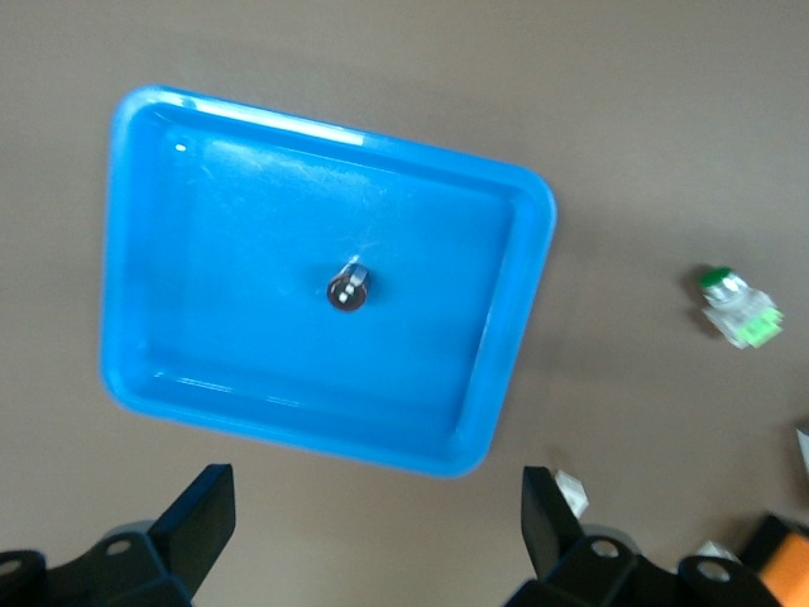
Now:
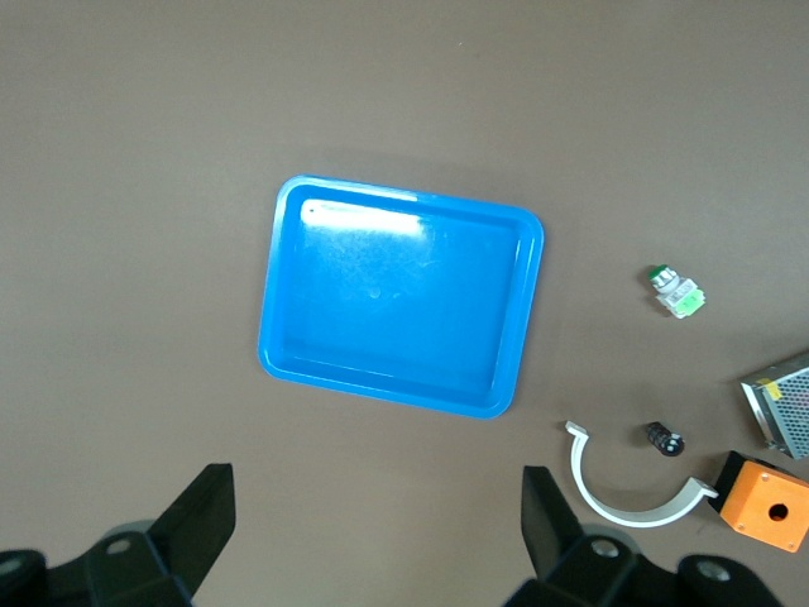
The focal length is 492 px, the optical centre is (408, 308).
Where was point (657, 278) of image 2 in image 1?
[716, 288]
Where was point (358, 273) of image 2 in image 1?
[259, 254]
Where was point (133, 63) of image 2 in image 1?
out of view
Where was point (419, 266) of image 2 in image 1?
[356, 248]
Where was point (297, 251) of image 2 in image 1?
[156, 211]
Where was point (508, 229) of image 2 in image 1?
[500, 199]
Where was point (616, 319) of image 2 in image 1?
[643, 339]
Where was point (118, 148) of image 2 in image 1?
out of view
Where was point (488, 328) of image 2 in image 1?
[458, 345]
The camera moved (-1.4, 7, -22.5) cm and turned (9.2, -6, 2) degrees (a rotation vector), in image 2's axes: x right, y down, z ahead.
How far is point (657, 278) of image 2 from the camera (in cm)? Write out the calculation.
Match in image 1: (716, 288)
Lens distortion: small
With the camera's turn undone = (716, 288) rotated by (-9.2, 6, -2) degrees = (795, 356)
Parallax in x = 795 − 657 = 138 px
Pixels from centre = 795 − 408 = 387 px
Depth = (focal length × move right − pixels from centre × move ahead) ÷ parallax = (492 × (-1.4) − 387 × (-22.5)) ÷ 138 = (-688.8 − (-8707.5)) ÷ 138 = 8018.7 ÷ 138 = 58.1 cm
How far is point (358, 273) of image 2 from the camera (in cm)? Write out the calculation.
Match in image 1: (259, 254)
Lens distortion: small
With the camera's turn undone = (259, 254) rotated by (-9.2, 6, -2) degrees = (314, 338)
Parallax in y = 338 − 273 = 65 px
Pixels from centre = 338 − 308 = 30 px
Depth = (focal length × move down − pixels from centre × move ahead) ÷ parallax = (492 × 7 − 30 × (-22.5)) ÷ 65 = (3444 − (-675)) ÷ 65 = 4119 ÷ 65 = 63.4 cm
